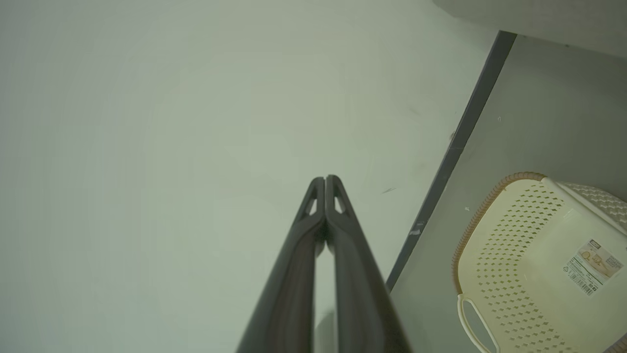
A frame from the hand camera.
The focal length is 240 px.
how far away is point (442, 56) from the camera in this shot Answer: Approx. 0.486 m.
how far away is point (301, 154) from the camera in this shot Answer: Approx. 0.599 m.
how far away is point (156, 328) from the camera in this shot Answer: Approx. 1.099 m.
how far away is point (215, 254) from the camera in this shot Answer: Approx. 0.807 m.
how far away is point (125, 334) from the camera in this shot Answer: Approx. 1.101 m.
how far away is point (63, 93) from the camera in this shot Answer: Approx. 0.431 m.
